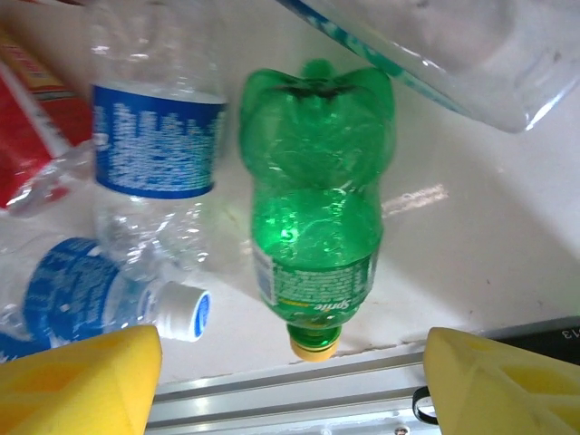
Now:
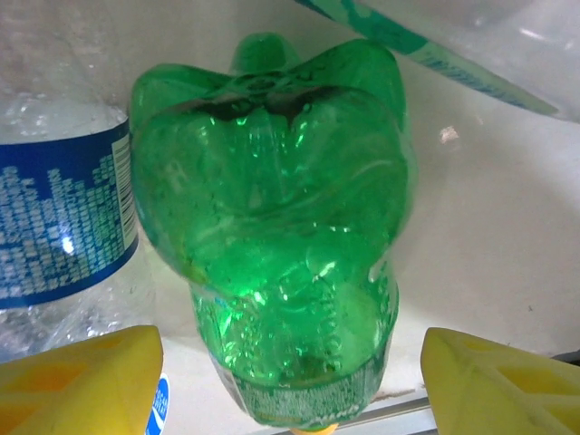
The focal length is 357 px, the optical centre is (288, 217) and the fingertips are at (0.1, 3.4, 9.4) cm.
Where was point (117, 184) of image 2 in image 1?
[216, 138]
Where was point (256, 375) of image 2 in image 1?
[286, 258]
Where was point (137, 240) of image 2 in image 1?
[216, 182]
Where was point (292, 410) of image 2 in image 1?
[304, 293]
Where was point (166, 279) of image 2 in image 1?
[222, 223]
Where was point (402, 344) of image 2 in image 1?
[388, 301]
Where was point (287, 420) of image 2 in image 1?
[299, 305]
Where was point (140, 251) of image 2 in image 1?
[216, 191]
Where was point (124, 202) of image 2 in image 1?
[217, 151]
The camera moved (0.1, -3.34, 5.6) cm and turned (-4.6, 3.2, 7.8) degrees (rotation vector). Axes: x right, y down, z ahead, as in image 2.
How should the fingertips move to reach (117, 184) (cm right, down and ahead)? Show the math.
In image 1: (216, 138)
Lens distortion: small
Corrected for the turn = (216, 138) rotated by (4.6, -3.2, -7.8) degrees = (181, 118)
Disparity in y = 118 - 184 = -66 px
Pixels from centre = 118 - 217 = -99 px
Depth = (focal length * move down - pixels from centre * move ahead) / disparity = (357 * (-3.34) - (-99) * 5.6) / (-66) = (-1192.38 - (-554.4)) / (-66) = -637.98 / (-66) = 9.7 cm
Right of the camera = (x - centre x) * depth / focal length = (117 - 288) * 9.7 / 357 = -4.6 cm
Down from the camera = (y - centre y) * depth / focal length = (184 - 217) * 9.7 / 357 = -0.9 cm
Offset = (right, down, depth) - fingertips = (-4.6, -0.9, 9.7) - (0.1, 3.4, 9.4) = (-4.7, -4.3, 0.3) cm
Between the fingers? no
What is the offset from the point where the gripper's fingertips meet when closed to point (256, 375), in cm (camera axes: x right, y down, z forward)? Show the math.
In image 1: (286, 258)
Lens distortion: small
Corrected for the turn = (286, 258) rotated by (4.6, -3.2, -7.8) degrees = (270, 231)
Disparity in y = 231 - 375 = -144 px
Pixels from centre = 231 - 217 = 14 px
Depth = (focal length * move down - pixels from centre * move ahead) / disparity = (357 * (-3.34) - 14 * 5.6) / (-144) = (-1192.38 - 78.4) / (-144) = -1270.78 / (-144) = 8.8 cm
Right of the camera = (x - centre x) * depth / focal length = (256 - 288) * 8.8 / 357 = -0.8 cm
Down from the camera = (y - centre y) * depth / focal length = (375 - 217) * 8.8 / 357 = 3.9 cm
Offset = (right, down, depth) - fingertips = (-0.8, 3.9, 8.8) - (0.1, 3.4, 9.4) = (-0.9, 0.5, -0.6) cm
Between the fingers? yes
